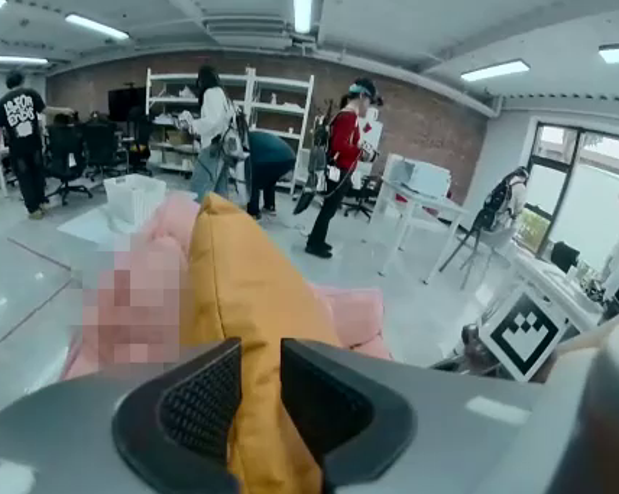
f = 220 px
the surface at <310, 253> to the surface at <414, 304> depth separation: 0.37 m
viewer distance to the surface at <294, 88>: 3.28 m
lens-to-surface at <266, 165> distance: 2.07 m
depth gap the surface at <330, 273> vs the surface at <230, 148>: 0.35 m
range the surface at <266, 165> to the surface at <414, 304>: 1.86 m
